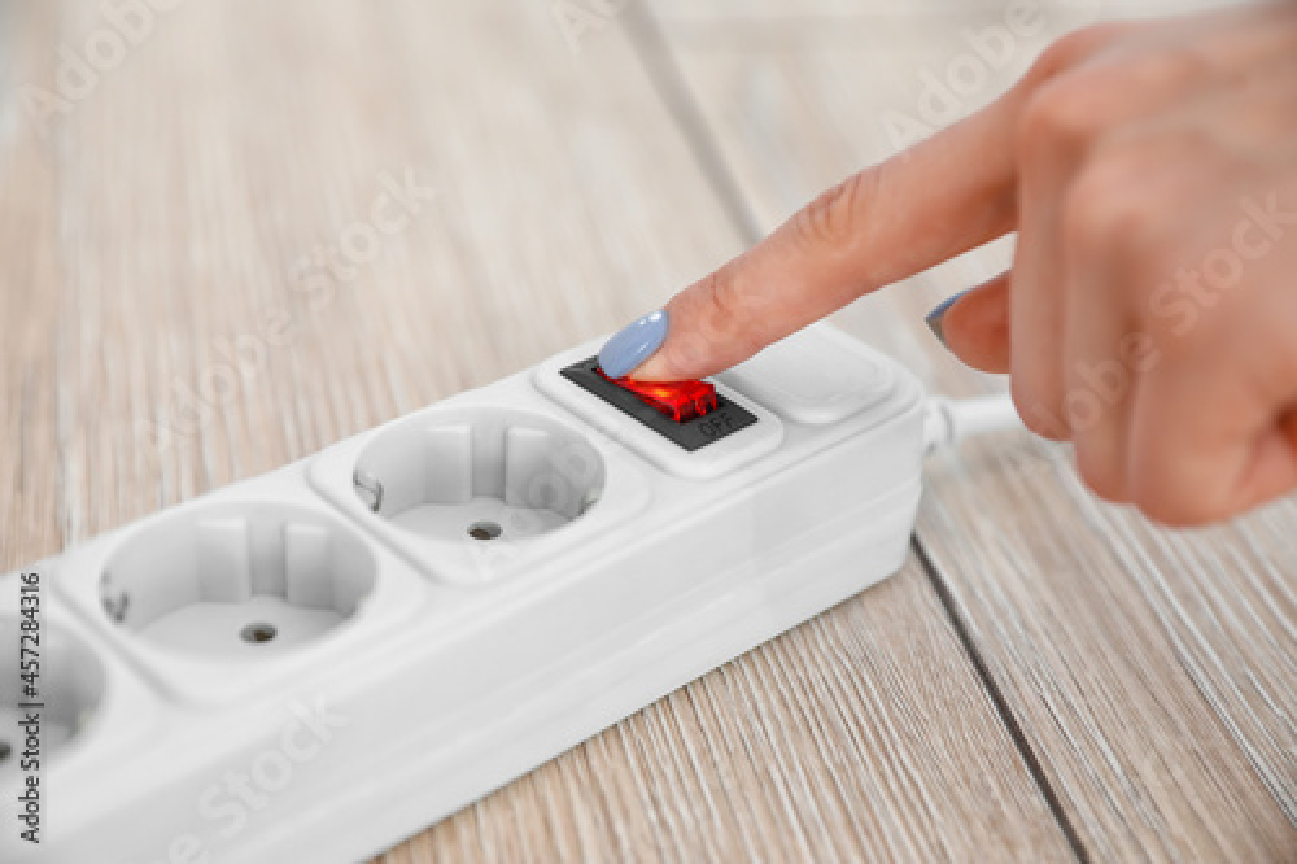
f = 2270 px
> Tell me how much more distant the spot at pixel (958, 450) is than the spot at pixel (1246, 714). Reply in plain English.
by 6.1 centimetres
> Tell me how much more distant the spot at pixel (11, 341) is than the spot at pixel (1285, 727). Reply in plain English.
by 7.8 centimetres
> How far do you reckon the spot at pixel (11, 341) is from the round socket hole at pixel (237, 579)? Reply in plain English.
Close to 11.0 centimetres.
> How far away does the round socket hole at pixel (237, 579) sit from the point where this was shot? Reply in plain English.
Approximately 32.8 centimetres.
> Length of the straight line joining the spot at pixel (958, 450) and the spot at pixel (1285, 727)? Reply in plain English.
Close to 8.6 centimetres.
